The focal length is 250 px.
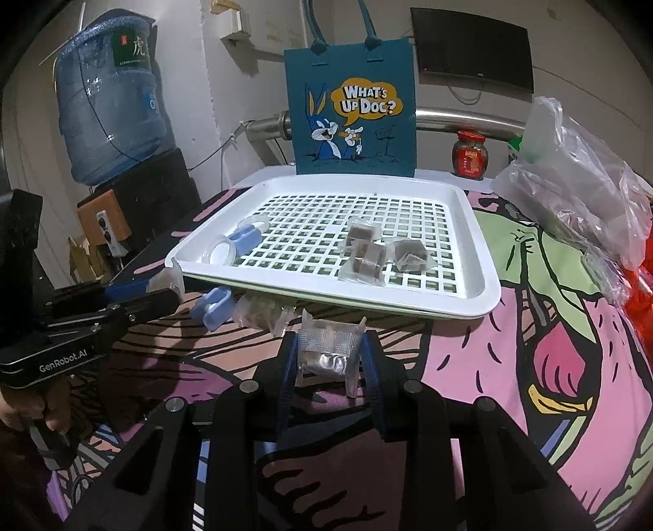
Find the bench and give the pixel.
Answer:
[510,368]

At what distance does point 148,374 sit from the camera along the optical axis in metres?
0.160

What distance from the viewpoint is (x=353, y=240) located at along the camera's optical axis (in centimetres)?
23.5

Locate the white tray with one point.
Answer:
[469, 294]

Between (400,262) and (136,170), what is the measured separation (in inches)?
20.57

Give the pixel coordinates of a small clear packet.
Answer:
[329, 347]

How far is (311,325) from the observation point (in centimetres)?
12.8

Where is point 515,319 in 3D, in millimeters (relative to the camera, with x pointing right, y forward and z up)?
(159, 167, -39)

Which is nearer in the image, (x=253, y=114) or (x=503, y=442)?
(x=503, y=442)

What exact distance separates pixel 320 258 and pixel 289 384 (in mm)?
166

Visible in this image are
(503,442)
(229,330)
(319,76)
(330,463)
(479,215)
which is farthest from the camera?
(319,76)

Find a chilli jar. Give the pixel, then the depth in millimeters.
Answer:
(470,154), 420 millimeters

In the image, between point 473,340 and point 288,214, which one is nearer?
point 473,340

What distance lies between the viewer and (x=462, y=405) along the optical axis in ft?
0.223

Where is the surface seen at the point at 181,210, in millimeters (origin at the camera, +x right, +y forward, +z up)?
(-357, 519, 155)

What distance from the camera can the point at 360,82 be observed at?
38.5 centimetres

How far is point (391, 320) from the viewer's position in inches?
7.48

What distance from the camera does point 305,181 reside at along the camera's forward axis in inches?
15.22

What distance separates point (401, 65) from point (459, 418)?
52.2 cm

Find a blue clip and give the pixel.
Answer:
[214, 309]

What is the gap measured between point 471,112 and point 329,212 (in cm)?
45.2

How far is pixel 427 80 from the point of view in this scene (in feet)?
3.617
